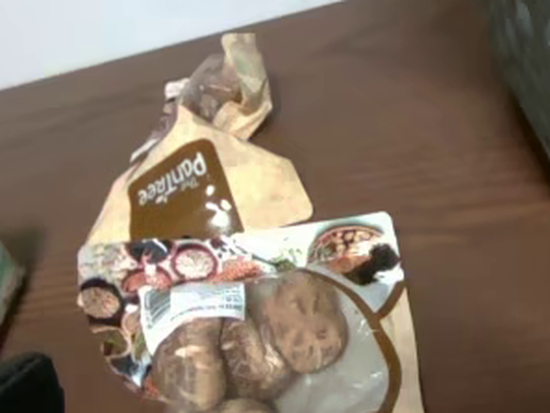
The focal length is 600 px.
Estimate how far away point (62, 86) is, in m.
0.632
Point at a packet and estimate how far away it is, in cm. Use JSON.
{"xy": [260, 337], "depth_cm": 25.7}
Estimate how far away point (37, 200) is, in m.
0.467
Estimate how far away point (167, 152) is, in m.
0.379
